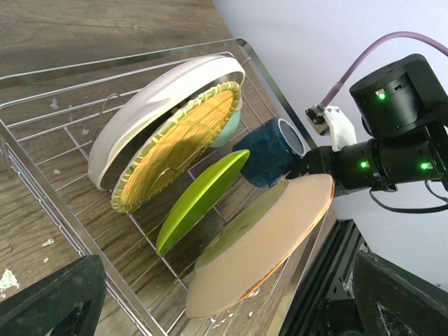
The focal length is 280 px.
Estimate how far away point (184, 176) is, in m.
0.410
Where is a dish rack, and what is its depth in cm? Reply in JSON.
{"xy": [50, 125], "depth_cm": 30.8}
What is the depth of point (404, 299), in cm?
6.7
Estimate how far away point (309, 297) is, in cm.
49.2
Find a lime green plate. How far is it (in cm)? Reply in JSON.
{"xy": [208, 187], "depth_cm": 24.1}
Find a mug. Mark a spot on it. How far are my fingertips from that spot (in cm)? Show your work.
Where the fingertips would meet: pixel (228, 270), depth ≈ 9.5 cm
Mug: pixel (276, 146), depth ≈ 39.3 cm
Ahead = object depth − fingertip depth = 39.3 − 9.5 = 29.8 cm
Right of the fingertips ≈ 7.0 cm
Down from the fingertips ≈ -6.9 cm
Distance = √(ahead² + right² + down²) = √(29.8² + 7.0² + (-6.9)²) = 31.4 cm
